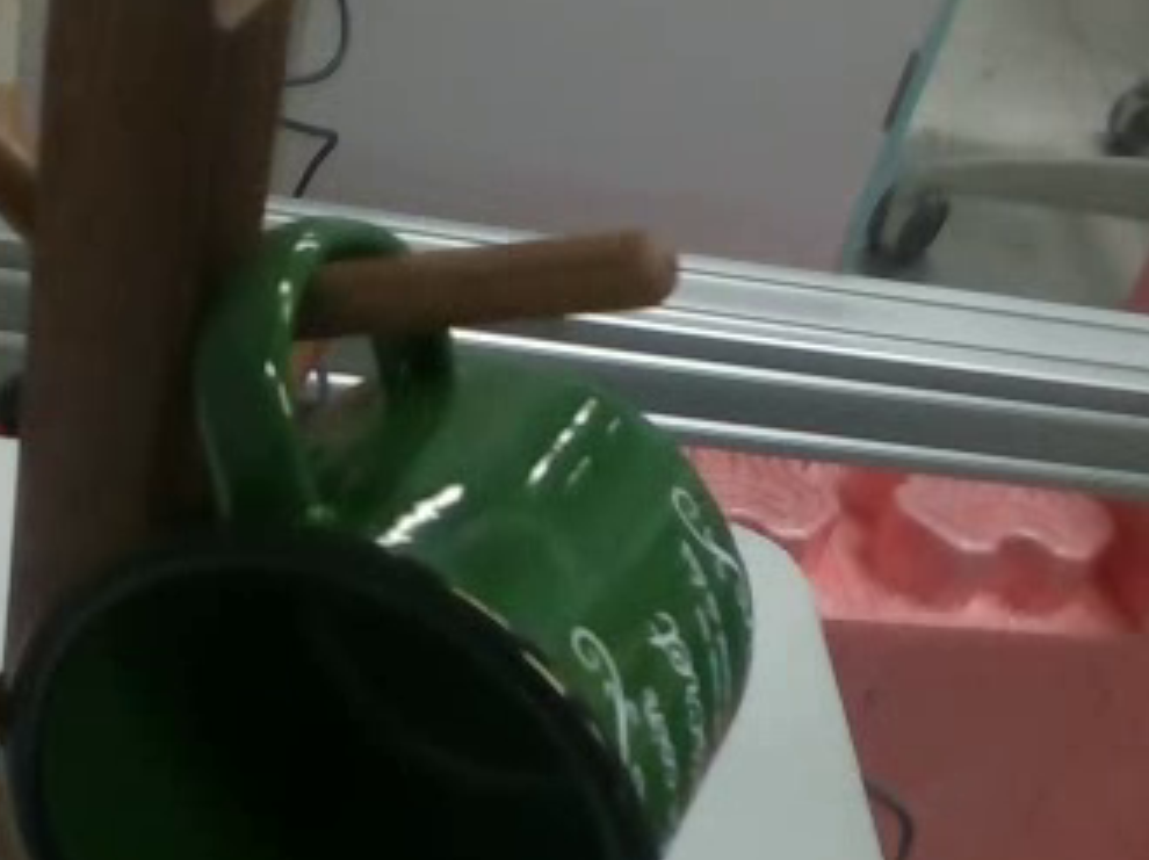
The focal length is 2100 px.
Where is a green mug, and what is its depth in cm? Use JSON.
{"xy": [353, 767], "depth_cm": 34.7}
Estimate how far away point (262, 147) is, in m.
0.261
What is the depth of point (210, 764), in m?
0.328
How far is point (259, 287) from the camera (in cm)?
26.1
